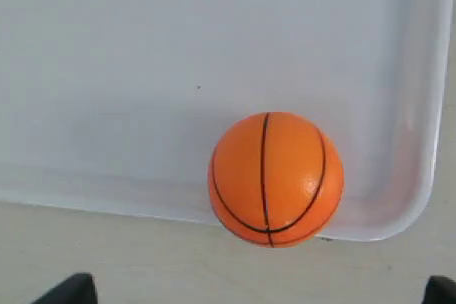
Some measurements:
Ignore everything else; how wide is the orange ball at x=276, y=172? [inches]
About 2.2 in
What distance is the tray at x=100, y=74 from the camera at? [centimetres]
About 26.5 cm
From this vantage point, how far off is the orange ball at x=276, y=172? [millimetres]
About 193 mm
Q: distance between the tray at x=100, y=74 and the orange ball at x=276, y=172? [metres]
About 0.129 m
